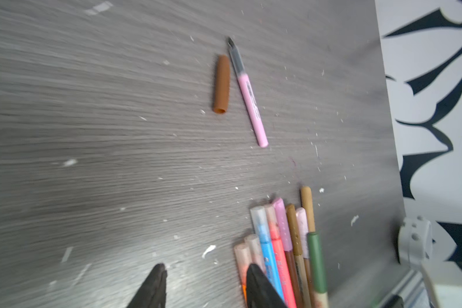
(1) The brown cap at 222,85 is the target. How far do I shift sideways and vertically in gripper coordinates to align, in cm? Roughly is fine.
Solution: right by 2 centimetres, up by 7 centimetres
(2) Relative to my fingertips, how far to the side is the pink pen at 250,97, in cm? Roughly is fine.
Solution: right by 5 centimetres
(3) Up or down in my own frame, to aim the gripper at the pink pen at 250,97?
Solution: up
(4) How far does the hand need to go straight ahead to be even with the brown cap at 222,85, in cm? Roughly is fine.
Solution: 15 centimetres
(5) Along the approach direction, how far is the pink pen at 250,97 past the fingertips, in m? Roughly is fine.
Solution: 0.17 metres
